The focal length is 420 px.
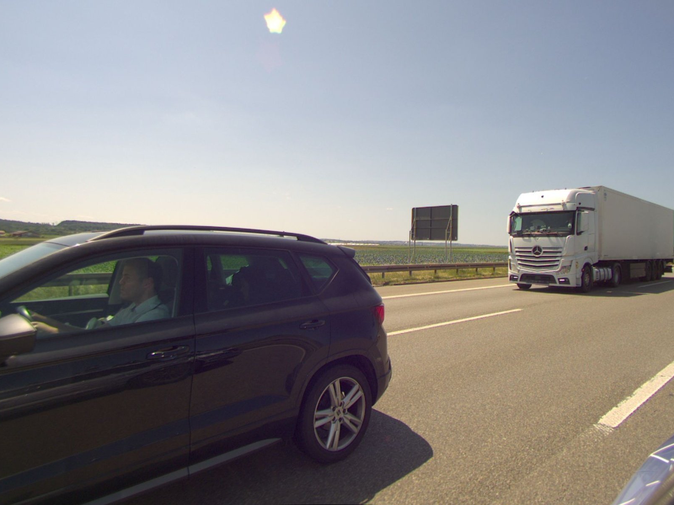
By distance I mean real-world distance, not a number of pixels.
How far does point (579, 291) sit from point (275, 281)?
15.5 metres

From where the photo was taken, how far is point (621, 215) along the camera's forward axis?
18032 millimetres

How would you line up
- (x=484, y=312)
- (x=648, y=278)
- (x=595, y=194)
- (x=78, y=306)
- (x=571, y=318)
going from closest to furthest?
(x=78, y=306) → (x=571, y=318) → (x=484, y=312) → (x=595, y=194) → (x=648, y=278)

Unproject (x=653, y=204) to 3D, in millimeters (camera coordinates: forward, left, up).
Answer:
(21587, -16039, 2367)

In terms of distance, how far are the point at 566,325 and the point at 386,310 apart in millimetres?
3782

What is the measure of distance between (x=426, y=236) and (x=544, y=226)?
918 centimetres

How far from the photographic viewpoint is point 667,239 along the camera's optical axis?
2375cm

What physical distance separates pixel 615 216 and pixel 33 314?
2003 cm

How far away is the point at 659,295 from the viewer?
561 inches

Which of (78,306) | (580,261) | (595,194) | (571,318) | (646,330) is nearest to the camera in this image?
(78,306)

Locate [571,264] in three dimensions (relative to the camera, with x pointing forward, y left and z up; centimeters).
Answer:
(1515, -838, -42)

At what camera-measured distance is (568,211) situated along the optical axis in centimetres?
1698

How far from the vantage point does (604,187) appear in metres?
16.8

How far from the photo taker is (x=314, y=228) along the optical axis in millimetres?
3214

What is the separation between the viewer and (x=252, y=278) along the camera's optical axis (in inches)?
119

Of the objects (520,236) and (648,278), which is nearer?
(520,236)

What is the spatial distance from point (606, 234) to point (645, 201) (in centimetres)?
609

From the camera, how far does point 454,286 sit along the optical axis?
16.8 metres

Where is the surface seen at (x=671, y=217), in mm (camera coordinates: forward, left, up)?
(24456, -19225, 1951)

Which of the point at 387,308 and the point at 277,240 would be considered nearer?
the point at 277,240

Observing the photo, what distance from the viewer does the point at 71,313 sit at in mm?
2372

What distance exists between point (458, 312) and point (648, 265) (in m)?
17.2

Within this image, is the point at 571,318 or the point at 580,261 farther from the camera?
the point at 580,261
